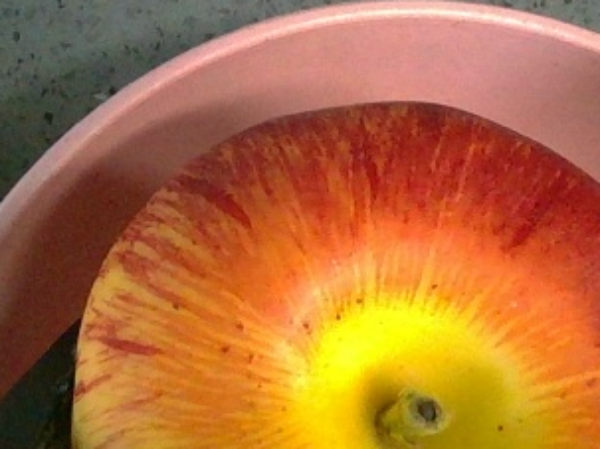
How far back from the lens is pixel column 309, row 169, in millimeters?
approx. 77 millimeters
Estimate the camera's range to pixel column 507, row 392. Answer in millimeters.
approx. 73 millimeters
Can you tell how far pixel column 597, row 382 is from the camera, in millimeters?
approx. 73 millimeters
How far back from the lens is pixel column 446, row 145, in millimeters?
approx. 78 millimeters
depth of pixel column 153, row 321
Answer in millimeters.
approx. 73 millimeters
How far would I have to move to get from pixel column 597, row 382 to pixel column 535, row 384 in a straight line, in millimeters?
approx. 6 millimeters
